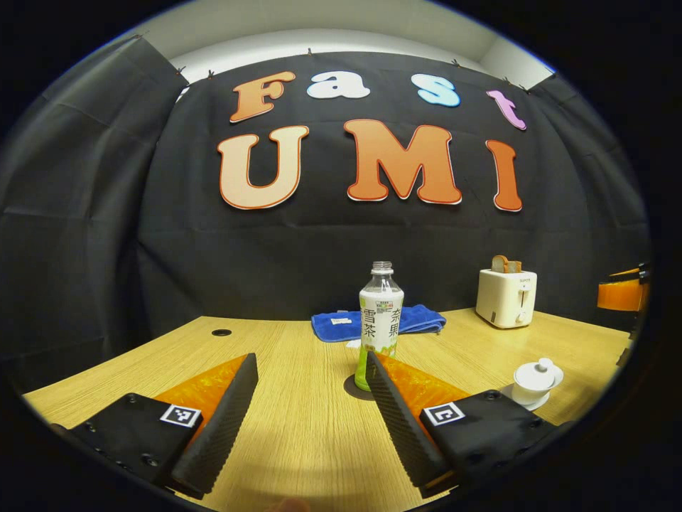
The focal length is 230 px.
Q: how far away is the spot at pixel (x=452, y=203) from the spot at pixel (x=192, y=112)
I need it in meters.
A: Just about 1.04 meters.
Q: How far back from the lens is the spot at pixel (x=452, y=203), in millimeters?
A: About 612 millimeters from the camera.
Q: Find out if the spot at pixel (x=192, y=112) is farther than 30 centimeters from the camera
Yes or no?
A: Yes.
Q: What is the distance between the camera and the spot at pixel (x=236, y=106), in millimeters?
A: Approximately 607 millimeters.
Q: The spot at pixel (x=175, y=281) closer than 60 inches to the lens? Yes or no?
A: Yes.
